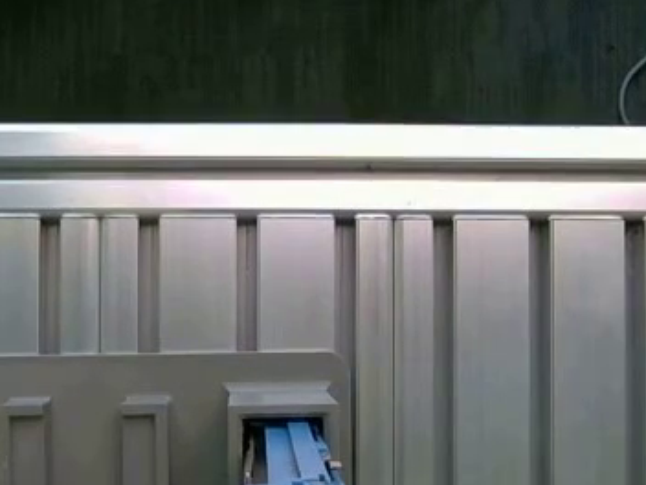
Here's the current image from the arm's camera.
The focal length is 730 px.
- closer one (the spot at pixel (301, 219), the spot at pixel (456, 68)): The spot at pixel (301, 219).
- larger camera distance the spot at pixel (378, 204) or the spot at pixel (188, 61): The spot at pixel (188, 61).
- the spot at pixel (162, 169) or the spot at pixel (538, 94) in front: The spot at pixel (162, 169).
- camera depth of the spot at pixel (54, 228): 29 cm.
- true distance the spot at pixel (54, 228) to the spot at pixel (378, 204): 13 cm.
